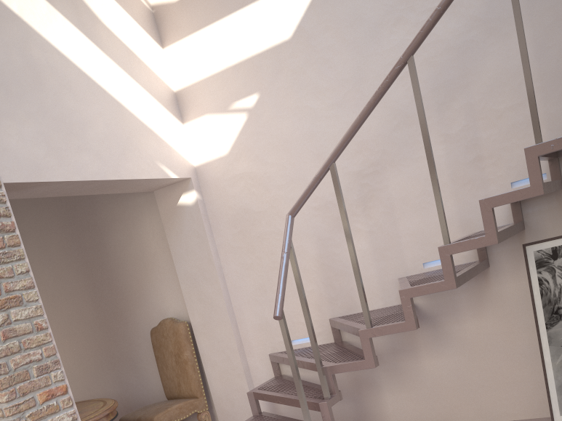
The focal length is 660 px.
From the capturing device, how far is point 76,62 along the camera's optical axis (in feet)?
15.1

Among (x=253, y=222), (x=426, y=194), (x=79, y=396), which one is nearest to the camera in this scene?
(x=426, y=194)

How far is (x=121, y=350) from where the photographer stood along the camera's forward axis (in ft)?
19.5

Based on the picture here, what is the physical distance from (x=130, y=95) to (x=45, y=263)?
2.15m

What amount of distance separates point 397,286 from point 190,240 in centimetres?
172

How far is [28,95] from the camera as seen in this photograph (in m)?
4.15

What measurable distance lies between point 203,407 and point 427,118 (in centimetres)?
280

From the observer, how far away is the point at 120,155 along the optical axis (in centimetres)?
470

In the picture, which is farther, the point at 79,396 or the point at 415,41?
the point at 79,396

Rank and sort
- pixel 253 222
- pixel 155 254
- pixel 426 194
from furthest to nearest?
pixel 155 254
pixel 253 222
pixel 426 194

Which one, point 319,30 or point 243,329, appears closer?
point 319,30

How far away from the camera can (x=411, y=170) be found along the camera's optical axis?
4.65 meters

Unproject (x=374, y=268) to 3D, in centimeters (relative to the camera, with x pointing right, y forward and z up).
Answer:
(67, 479, -41)

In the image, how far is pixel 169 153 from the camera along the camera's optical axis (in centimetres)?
520

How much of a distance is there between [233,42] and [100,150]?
4.34 ft

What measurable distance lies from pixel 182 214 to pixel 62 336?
1956mm

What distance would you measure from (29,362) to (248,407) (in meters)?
2.21

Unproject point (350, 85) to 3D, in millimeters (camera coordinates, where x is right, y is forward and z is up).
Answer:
(467, 4822, 799)

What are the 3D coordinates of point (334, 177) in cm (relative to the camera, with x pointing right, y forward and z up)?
(30, 392, 17)

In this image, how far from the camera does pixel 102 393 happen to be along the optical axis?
6.11 metres

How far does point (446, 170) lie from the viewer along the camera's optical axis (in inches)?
179

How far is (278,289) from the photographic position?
3.73 m

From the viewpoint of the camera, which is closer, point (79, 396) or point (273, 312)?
point (273, 312)
